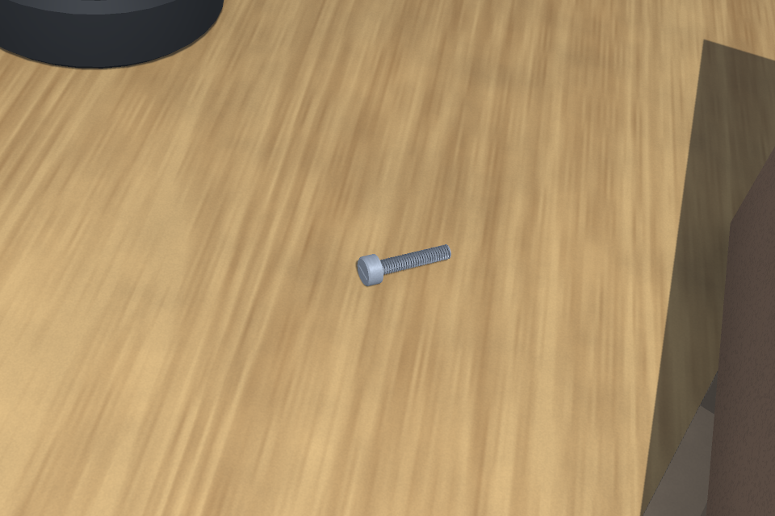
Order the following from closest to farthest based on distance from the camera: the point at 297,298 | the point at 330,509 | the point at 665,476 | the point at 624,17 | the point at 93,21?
1. the point at 330,509
2. the point at 665,476
3. the point at 297,298
4. the point at 93,21
5. the point at 624,17

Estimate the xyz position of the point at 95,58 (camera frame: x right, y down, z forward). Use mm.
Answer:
(-125, -85, 442)

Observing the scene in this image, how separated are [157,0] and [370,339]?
0.176m

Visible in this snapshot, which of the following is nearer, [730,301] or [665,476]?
[665,476]

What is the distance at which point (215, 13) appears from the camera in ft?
1.562

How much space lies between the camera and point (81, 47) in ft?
1.433

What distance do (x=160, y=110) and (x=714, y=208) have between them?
243mm

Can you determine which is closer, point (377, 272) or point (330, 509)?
point (330, 509)

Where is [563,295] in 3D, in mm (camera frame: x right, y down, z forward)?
(69, 15, 405)

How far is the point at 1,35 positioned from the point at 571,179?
251 millimetres

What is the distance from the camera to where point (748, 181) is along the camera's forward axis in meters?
0.469

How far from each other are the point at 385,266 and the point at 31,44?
18.2cm

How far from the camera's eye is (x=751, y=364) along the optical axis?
34.9 cm

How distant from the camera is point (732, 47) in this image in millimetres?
541

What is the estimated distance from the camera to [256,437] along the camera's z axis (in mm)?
341

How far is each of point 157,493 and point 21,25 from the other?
0.217 metres

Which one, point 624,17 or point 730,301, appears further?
point 624,17

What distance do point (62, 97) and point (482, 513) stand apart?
246 millimetres

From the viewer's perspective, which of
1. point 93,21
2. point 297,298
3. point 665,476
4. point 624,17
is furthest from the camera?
point 624,17

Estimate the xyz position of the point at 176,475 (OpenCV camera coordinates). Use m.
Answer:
(-0.067, 0.069, 0.327)

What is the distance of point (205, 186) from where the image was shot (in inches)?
16.28

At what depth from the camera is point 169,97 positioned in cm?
44.6

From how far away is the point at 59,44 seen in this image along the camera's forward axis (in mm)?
435
